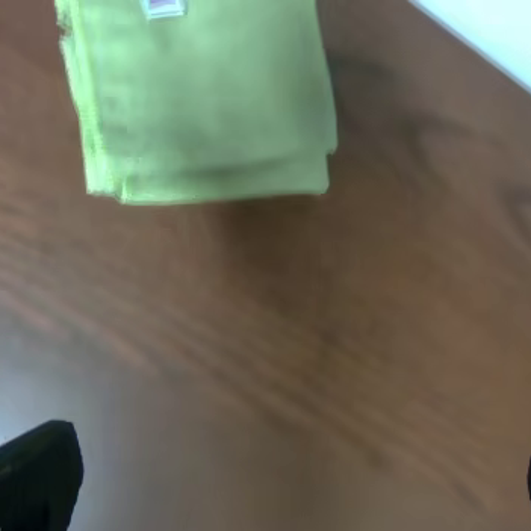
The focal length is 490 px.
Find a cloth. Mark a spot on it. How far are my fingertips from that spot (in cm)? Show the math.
Where the fingertips would meet: pixel (295, 447), depth ~ 9.5 cm
Cloth: pixel (200, 85), depth ~ 30.3 cm
Forward = object depth - fingertip depth = 30.3 - 9.5 = 20.8 cm
Right of the fingertips ~ -6.1 cm
Down from the fingertips ~ -15.0 cm
Distance = sqrt(forward**2 + right**2 + down**2) = sqrt(20.8**2 + (-6.1)**2 + (-15.0)**2) = 26.4 cm
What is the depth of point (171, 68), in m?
0.298
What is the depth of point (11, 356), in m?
0.286
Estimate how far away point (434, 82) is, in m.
0.405
